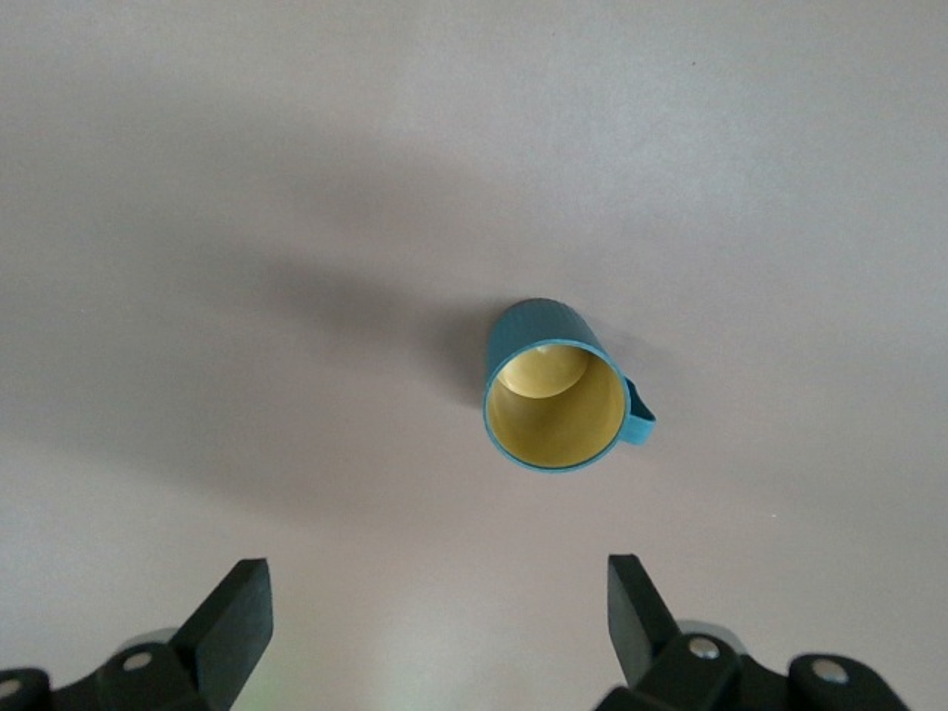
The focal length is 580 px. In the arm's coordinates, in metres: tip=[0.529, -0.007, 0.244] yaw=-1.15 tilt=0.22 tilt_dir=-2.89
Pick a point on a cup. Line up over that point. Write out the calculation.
Cup: at (560, 403)
Spot straight below the gripper: (471, 327)
Offset right in the picture ≈ 0.061 m
Offset up in the picture ≈ -0.048 m
Picture right, in the arm's axes = (cos(yaw), sin(yaw)) = (cos(-1.15), sin(-1.15)) = (0.408, -0.913)
Picture up, in the arm's axes = (-sin(yaw), cos(yaw)) = (0.913, 0.408)
Move = offset right · picture right + offset up · picture up = 0.061 · (0.408, -0.913) + (-0.048) · (0.913, 0.408) = (-0.019, -0.075) m
Goal = tip + move = (0.529, -0.007) + (-0.019, -0.075) = (0.510, -0.082) m
Length of the move = √((-0.019)² + (-0.075)²) = 0.077 m
Lined up to begin with (within 0.02 m)? 0.077 ≥ 0.02, so no
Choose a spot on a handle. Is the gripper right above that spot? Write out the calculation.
Handle: at (640, 421)
Spot straight below the gripper: (471, 327)
Offset right in the picture ≈ 0.101 m
Offset up in the picture ≈ -0.038 m
Picture right, in the arm's axes = (cos(yaw), sin(yaw)) = (cos(-1.15), sin(-1.15)) = (0.408, -0.913)
Picture up, in the arm's axes = (-sin(yaw), cos(yaw)) = (0.913, 0.408)
Move = offset right · picture right + offset up · picture up = 0.101 · (0.408, -0.913) + (-0.038) · (0.913, 0.408) = (0.007, -0.108) m
Goal = tip + move = (0.529, -0.007) + (0.007, -0.108) = (0.536, -0.115) m
Length of the move = √(0.007² + (-0.108)²) = 0.108 m
Lined up (within 0.02 m)? 0.108 ≥ 0.02, so no
